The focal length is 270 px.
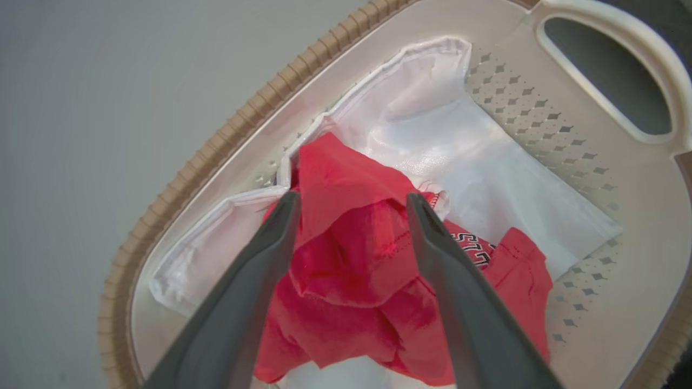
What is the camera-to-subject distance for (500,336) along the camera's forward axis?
6.2 centimetres

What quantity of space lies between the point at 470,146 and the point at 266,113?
0.579 feet

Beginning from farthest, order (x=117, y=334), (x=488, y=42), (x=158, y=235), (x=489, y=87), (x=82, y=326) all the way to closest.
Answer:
(x=82, y=326) → (x=489, y=87) → (x=488, y=42) → (x=158, y=235) → (x=117, y=334)

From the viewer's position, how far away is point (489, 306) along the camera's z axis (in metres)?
0.067

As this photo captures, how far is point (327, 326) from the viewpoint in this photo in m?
0.147

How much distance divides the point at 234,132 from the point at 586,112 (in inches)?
9.23

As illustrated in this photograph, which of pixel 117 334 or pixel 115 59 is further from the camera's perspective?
pixel 115 59

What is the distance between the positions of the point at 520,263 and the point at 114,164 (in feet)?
1.326

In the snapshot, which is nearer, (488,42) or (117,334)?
(117,334)

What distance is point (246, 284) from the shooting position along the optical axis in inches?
2.86

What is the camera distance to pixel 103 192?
0.288m

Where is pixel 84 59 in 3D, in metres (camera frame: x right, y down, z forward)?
(-0.314, -0.175, 0.292)

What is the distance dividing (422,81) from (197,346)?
23.1cm

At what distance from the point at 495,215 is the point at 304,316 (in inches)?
7.10

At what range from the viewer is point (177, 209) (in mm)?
154

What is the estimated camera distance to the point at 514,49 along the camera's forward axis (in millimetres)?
178

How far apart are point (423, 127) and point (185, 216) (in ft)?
0.671

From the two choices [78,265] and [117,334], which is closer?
[117,334]

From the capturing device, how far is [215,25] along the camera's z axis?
30.1 cm

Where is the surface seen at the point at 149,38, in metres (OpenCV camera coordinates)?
(-0.234, -0.199, 0.297)

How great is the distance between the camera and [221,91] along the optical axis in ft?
0.974

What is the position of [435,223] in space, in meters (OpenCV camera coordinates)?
(0.032, 0.006, 0.096)

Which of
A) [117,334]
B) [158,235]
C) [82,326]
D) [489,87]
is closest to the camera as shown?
[117,334]
